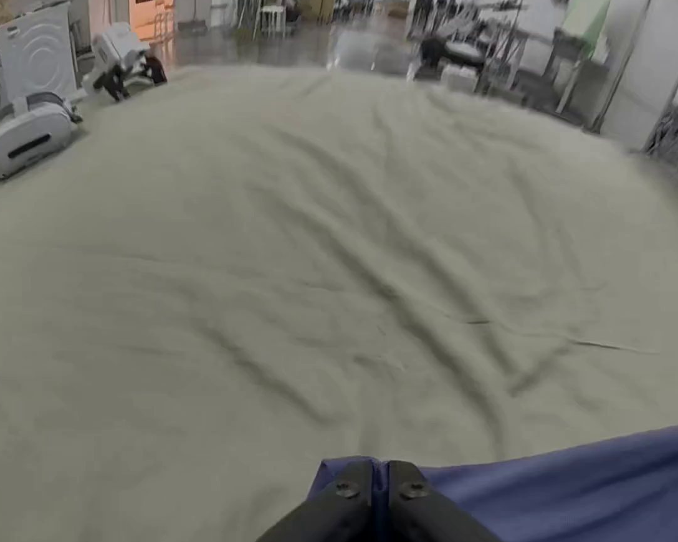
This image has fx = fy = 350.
(1) What's the length of the vector from the spot at <99, 344> to the spot at <525, 164>, in inches?
Solution: 23.2 in.
(2) Length of the straight line joining the spot at <217, 251> and the spot at <209, 441>, in inches?
Solution: 6.2 in.
(3) Distance of the spot at <99, 344> from the lens, in inches?
Solution: 8.3 in.
